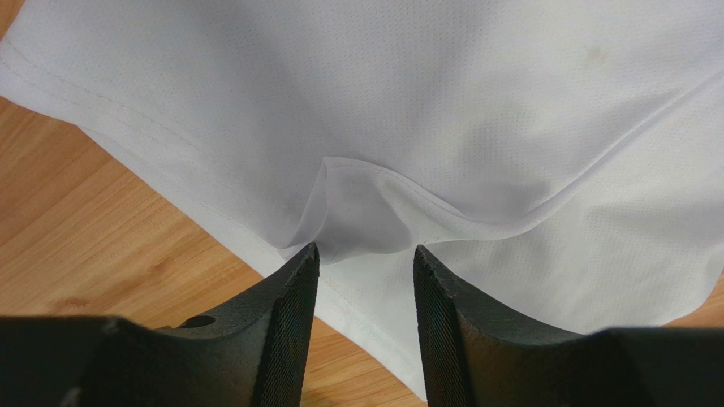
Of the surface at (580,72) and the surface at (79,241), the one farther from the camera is the surface at (79,241).
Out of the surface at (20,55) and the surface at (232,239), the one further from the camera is the surface at (232,239).
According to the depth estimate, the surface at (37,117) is 13.4 centimeters from the camera.
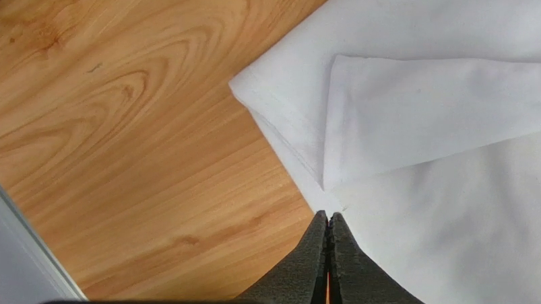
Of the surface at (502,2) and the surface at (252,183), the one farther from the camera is the surface at (252,183).
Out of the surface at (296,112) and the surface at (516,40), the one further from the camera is the surface at (296,112).
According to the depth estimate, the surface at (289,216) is 30.6 centimeters from the camera.
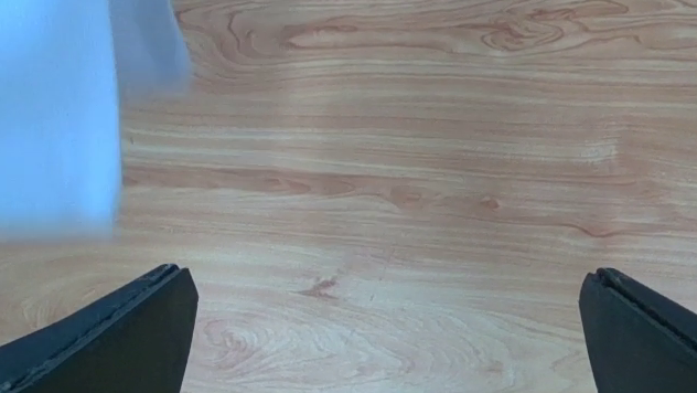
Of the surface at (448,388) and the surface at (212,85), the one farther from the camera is the surface at (212,85).
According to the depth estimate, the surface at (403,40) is 43.1 centimeters from the camera.
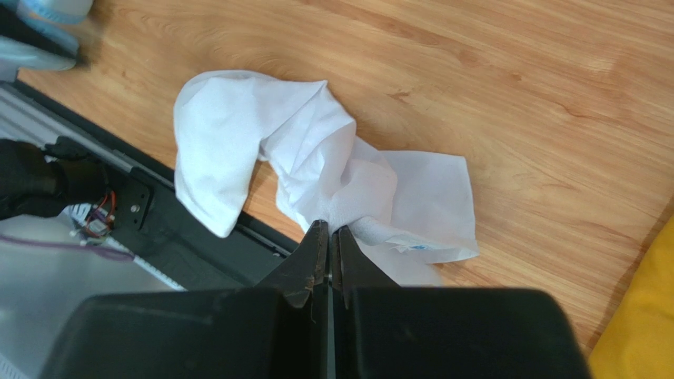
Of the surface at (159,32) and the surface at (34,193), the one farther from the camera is the surface at (159,32).
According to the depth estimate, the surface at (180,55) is 44.5 centimeters from the camera.
